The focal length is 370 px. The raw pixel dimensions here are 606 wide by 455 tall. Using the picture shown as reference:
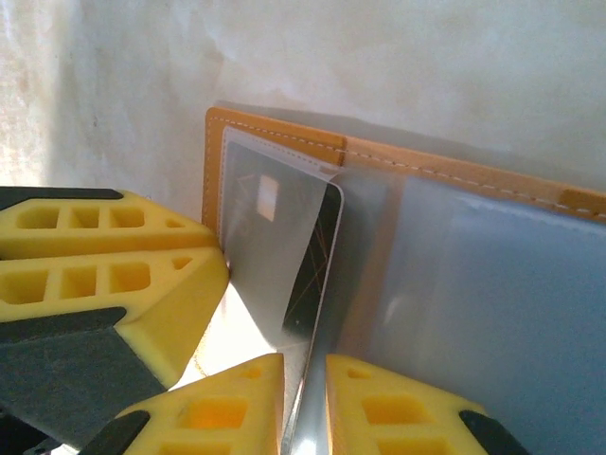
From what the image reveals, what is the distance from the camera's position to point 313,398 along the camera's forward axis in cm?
10.6

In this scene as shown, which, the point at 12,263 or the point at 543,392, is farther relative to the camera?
the point at 12,263

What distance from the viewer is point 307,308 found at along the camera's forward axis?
9.7 cm

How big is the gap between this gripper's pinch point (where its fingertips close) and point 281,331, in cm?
1.6

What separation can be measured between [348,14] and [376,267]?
5.9 cm

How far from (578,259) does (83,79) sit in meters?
0.21

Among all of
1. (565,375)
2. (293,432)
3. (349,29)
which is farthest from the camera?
(293,432)

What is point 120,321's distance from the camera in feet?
0.28

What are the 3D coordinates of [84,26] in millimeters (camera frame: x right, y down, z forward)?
(-103, -97, 174)

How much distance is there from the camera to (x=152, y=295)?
9.4 cm

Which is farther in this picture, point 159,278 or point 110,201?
point 110,201

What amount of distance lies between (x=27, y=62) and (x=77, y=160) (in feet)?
0.28

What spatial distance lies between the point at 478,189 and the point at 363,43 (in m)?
0.04

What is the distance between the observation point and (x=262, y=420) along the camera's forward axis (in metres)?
0.06

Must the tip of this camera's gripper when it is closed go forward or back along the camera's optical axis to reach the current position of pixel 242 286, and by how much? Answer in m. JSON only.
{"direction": "forward", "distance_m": 0.025}

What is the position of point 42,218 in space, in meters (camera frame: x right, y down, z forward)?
(-0.079, -0.004, 0.111)

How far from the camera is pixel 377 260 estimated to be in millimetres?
88

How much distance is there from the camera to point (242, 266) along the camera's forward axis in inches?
4.60

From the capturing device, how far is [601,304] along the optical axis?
0.06 m

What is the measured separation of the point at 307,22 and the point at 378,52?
0.91 inches

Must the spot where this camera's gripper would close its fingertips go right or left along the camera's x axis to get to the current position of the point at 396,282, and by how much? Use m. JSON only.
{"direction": "right", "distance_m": 0.020}

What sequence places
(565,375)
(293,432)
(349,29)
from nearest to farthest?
(565,375), (349,29), (293,432)

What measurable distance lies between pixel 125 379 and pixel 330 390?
2.23 inches

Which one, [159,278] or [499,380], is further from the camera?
[159,278]

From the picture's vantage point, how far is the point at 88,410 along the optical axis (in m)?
0.10

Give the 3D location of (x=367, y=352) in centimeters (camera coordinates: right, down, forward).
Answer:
(1.6, 3.0, 9.3)

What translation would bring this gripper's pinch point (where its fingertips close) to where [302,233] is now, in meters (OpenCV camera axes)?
(-0.001, -0.035, 0.001)
